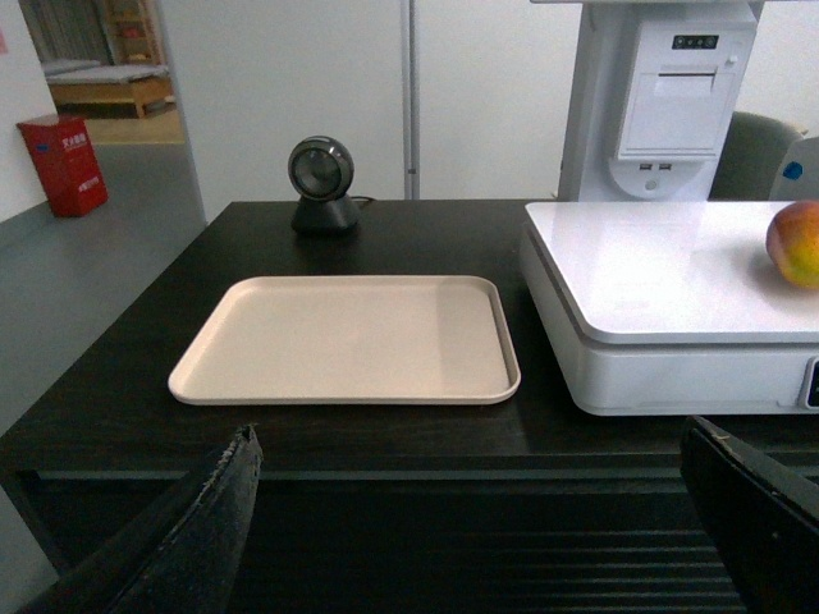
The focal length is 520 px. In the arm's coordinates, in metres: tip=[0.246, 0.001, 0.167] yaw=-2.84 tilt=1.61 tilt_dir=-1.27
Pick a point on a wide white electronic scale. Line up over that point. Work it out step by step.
Wide white electronic scale: at (686, 352)
Where the gripper would land: below the image
Error right in the image ≈ 0.183 m
Error up in the image ≈ 0.228 m
Image right, in the arm's axes = (cos(yaw), sin(yaw)) = (cos(-2.84), sin(-2.84)) = (-0.955, -0.297)
Image up, in the arm's axes = (-sin(yaw), cos(yaw)) = (0.297, -0.955)
Move = error right × image right + error up × image up = 0.183 × (-0.955, -0.297) + 0.228 × (0.297, -0.955) = (-0.107, -0.272) m
New position = tip + move = (0.246, 0.001) + (-0.107, -0.272) = (0.139, -0.271) m
Distance to move = √((-0.107)² + (-0.272)²) = 0.292 m
Lined up already (within 0.02 m)? 0.292 ≥ 0.02, so no
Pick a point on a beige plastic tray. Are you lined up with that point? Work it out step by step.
Beige plastic tray: at (286, 339)
Where the gripper would land: below the image
Error right in the image ≈ -0.139 m
Error up in the image ≈ 0.362 m
Image right, in the arm's axes = (cos(yaw), sin(yaw)) = (cos(-2.84), sin(-2.84)) = (-0.955, -0.297)
Image up, in the arm's axes = (-sin(yaw), cos(yaw)) = (0.297, -0.955)
Move = error right × image right + error up × image up = -0.139 × (-0.955, -0.297) + 0.362 × (0.297, -0.955) = (0.240, -0.304) m
New position = tip + move = (0.246, 0.001) + (0.240, -0.304) = (0.486, -0.303) m
Distance to move = √(0.240² + (-0.304)²) = 0.387 m
Lined up (within 0.02 m)? 0.387 ≥ 0.02, so no
